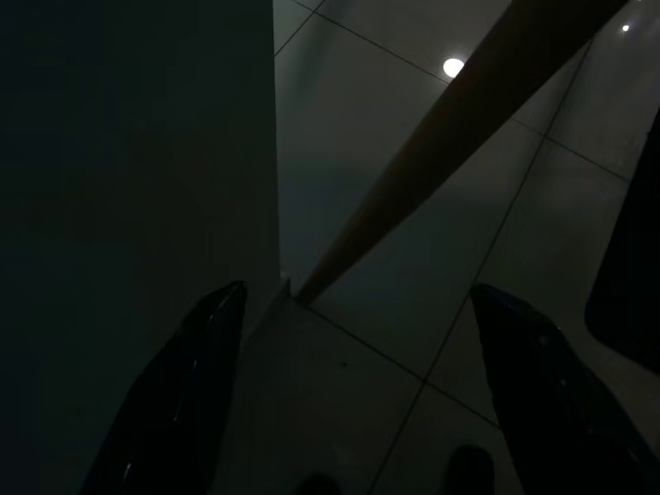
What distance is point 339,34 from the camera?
93.2cm

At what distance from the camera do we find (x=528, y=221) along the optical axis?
2.754 ft

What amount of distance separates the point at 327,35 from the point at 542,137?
521 mm

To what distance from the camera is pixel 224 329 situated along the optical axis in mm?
96

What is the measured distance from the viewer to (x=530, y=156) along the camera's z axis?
88.9 centimetres

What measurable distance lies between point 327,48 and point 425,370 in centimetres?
69.9

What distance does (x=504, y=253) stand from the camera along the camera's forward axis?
2.665 feet

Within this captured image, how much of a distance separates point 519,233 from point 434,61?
421 millimetres

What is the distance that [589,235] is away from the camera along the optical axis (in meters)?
0.841

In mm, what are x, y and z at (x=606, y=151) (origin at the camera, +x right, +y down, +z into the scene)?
(591, -207, 903)

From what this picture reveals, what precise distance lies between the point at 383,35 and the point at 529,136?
1.279 feet

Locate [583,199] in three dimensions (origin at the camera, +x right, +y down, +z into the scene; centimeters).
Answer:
(51.7, -9.8, 86.6)

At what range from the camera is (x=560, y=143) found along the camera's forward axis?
90.2cm

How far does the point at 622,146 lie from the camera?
0.911m

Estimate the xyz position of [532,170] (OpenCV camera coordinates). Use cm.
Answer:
(41.7, -15.9, 87.6)

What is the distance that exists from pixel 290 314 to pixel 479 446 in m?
0.381

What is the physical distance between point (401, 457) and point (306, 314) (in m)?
0.279

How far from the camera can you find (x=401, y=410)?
2.290 ft
